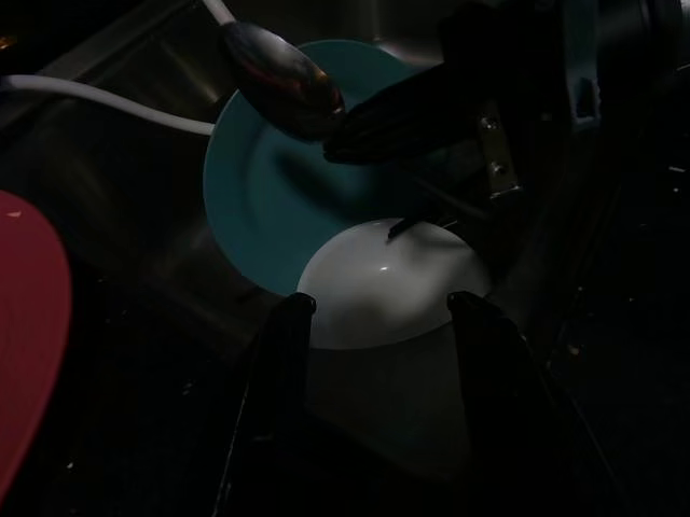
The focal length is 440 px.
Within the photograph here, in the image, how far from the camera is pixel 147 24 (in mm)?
379

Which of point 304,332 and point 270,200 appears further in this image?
point 270,200

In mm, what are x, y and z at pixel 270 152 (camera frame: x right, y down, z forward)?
(-58, -78, 330)

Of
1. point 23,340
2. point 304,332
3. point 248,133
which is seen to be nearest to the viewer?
point 304,332

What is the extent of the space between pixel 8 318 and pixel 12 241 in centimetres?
3.7

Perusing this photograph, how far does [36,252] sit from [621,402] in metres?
0.217

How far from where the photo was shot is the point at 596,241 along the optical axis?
156 mm

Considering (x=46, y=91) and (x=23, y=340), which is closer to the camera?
(x=23, y=340)

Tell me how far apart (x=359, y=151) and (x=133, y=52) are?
28.2cm

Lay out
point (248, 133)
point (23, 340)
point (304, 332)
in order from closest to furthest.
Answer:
1. point (304, 332)
2. point (23, 340)
3. point (248, 133)

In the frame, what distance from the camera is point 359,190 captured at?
1.185 feet

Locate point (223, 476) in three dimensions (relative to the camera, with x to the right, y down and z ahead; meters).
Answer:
(-0.018, 0.032, 0.063)

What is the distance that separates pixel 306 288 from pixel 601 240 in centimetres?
21.9

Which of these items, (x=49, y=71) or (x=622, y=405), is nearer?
(x=622, y=405)

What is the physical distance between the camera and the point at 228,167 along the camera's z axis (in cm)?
31.3

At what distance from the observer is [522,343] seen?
0.275 ft

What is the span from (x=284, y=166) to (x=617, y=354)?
0.265m

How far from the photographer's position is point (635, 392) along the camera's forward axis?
0.121 metres

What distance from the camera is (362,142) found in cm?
20.2

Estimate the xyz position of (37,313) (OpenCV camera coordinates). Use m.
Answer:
(-0.118, 0.022, 0.165)

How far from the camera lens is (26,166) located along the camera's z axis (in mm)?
301

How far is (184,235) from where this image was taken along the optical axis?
1.334 feet

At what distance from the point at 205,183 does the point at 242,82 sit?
0.122 m
